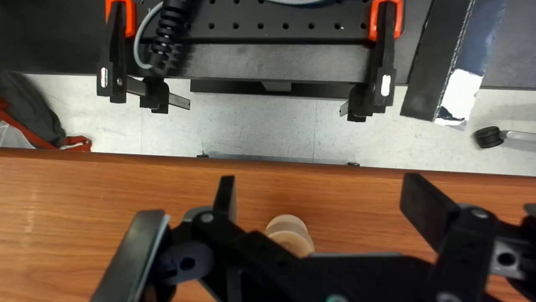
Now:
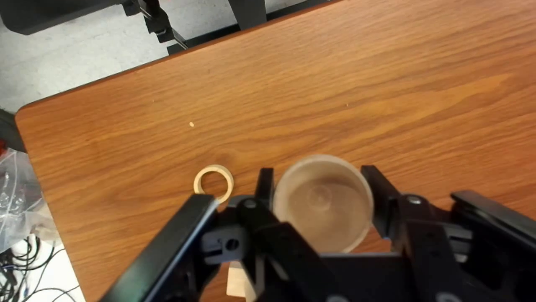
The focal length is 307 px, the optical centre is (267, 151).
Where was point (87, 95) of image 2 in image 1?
[41, 166]
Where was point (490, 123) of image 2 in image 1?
out of view
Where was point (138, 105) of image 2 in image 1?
[86, 196]
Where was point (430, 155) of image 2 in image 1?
out of view
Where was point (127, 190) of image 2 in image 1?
[45, 273]
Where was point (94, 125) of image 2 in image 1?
[36, 197]
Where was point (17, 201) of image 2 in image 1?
out of view
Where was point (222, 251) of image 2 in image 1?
on the gripper
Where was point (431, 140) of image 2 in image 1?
out of view
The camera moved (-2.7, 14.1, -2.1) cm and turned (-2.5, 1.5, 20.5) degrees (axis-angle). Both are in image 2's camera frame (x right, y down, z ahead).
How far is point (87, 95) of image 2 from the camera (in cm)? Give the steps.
Same point in image 1: (41, 166)
Lens distortion: small
Corrected for the turn = (41, 166) rotated by (2.5, -1.5, -20.5) degrees = (48, 234)
Shift in y = 234 - 95 = 139 px
Pixels from centre = 234 - 151 = 83 px
Depth = (focal length * move down - pixels from centre * move ahead) / shift = (307 * 14.1 - 83 * (-2.1)) / 139 = (4328.7 - (-174.3)) / 139 = 4503 / 139 = 32.4 cm
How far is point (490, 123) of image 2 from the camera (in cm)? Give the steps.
Same point in image 1: out of view, so can't triangulate
Estimated depth: about 31.3 cm
